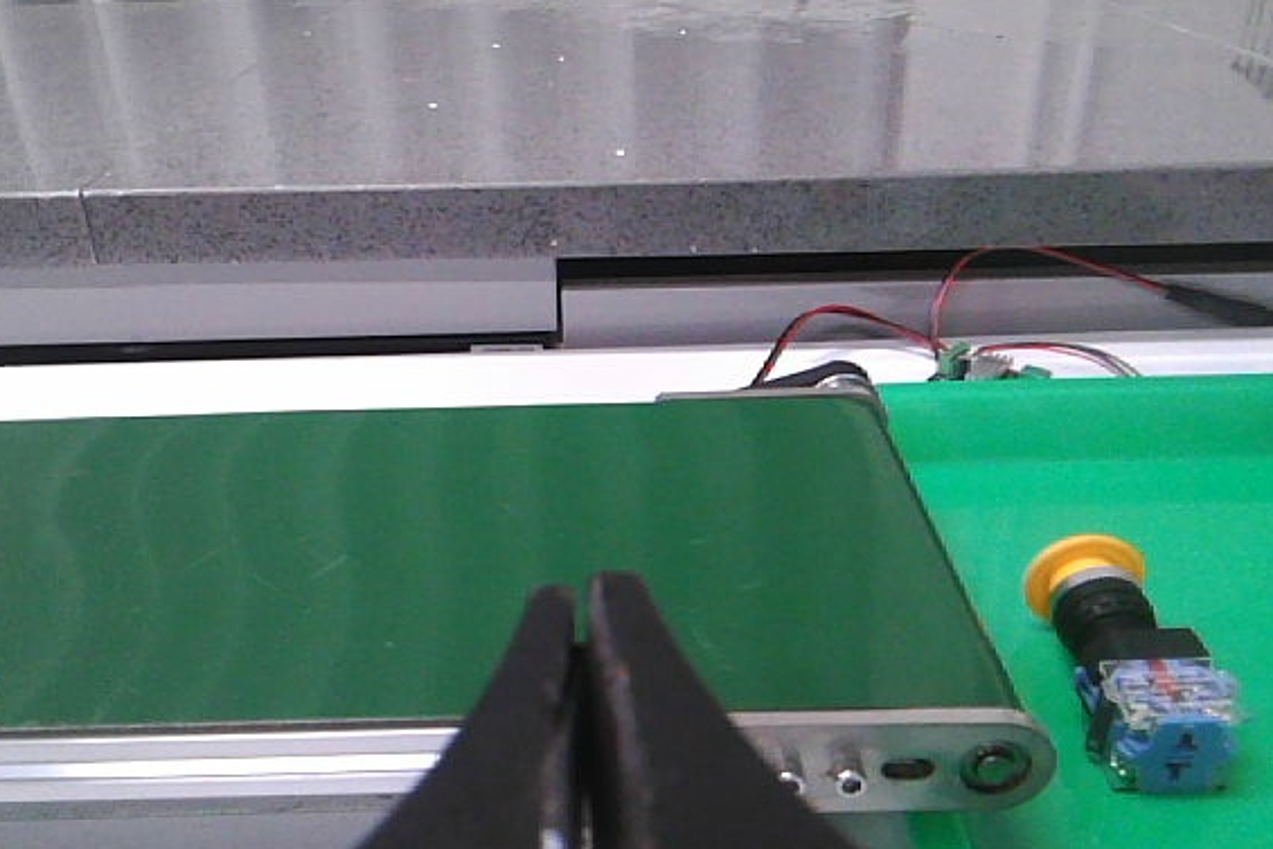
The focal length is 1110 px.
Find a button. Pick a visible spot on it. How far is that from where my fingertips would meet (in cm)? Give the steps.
Where the fingertips would meet: at (602, 667), depth ≈ 11.7 cm
Button: at (1127, 656), depth ≈ 32.3 cm
Ahead = object depth − fingertip depth = 32.3 − 11.7 = 20.6 cm
Right of the fingertips ≈ 15.7 cm
Down from the fingertips ≈ 5.3 cm
Distance = √(ahead² + right² + down²) = √(20.6² + 15.7² + 5.3²) = 26.4 cm
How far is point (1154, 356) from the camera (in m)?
0.55
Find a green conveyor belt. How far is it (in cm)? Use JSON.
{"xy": [379, 559], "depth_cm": 31.5}
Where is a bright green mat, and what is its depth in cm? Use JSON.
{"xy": [1123, 458], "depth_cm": 46.4}
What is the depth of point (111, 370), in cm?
57.4
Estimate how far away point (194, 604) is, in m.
0.30
